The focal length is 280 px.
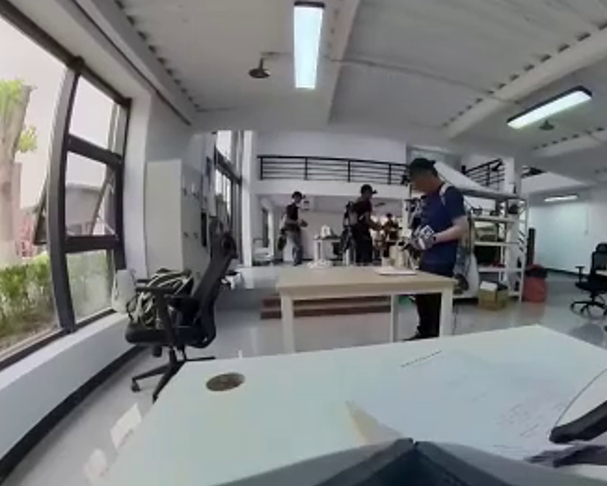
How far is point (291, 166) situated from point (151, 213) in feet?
10.223

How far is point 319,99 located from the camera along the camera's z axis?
149.02 inches

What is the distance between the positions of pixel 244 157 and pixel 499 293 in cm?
540.5

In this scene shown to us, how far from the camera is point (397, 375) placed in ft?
1.200

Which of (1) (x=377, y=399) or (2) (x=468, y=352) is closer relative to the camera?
(1) (x=377, y=399)

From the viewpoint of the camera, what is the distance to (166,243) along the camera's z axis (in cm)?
310.5

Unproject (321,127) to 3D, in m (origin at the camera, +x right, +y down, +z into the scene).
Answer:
(0.195, -1.705, 4.250)

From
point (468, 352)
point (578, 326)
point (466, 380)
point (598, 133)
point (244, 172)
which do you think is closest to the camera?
point (466, 380)

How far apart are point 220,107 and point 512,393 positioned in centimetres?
472.7

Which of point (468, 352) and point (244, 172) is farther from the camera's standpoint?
point (244, 172)

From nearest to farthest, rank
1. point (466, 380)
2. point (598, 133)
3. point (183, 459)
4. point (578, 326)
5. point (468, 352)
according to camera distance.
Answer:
point (183, 459), point (466, 380), point (468, 352), point (578, 326), point (598, 133)

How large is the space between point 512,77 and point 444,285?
2722mm

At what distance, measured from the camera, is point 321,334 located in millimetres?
2924

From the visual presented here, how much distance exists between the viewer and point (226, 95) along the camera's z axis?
385.5cm

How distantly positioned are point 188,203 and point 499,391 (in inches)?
137.14

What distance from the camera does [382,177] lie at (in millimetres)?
5542

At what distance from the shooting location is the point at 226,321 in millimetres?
3692

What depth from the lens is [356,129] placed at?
4257 mm

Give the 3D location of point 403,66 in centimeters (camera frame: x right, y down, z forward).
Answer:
(91.5, -195.5, 278.7)

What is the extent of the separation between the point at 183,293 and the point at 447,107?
3800mm

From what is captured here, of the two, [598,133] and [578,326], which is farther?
[598,133]

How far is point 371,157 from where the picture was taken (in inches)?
220.95

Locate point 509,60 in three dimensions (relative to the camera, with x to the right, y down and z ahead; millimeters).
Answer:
(1814, -1972, 2165)
